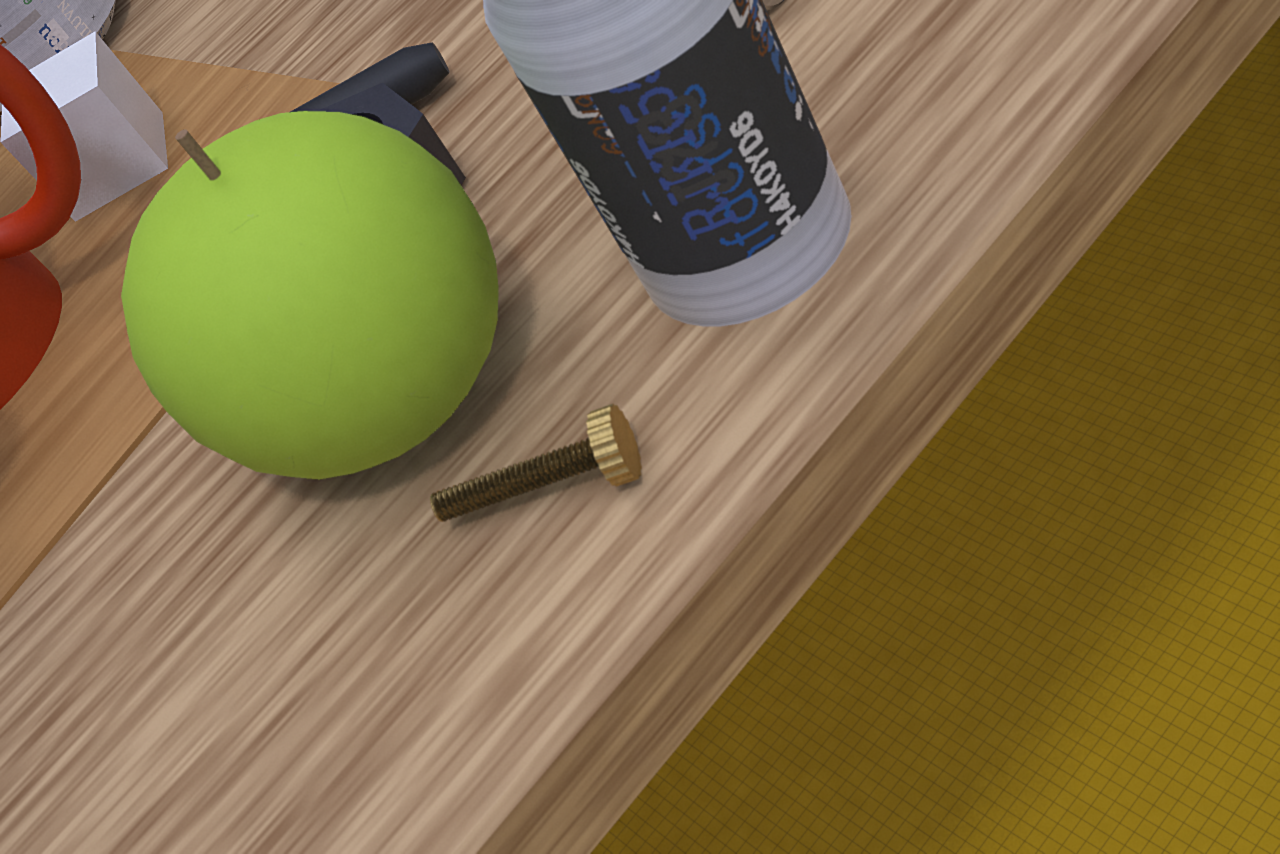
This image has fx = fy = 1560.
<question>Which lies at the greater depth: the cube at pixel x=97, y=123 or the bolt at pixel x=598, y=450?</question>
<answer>cube</answer>
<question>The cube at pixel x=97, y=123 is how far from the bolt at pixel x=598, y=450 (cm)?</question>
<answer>20.8</answer>
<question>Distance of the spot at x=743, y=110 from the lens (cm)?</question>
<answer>26.8</answer>
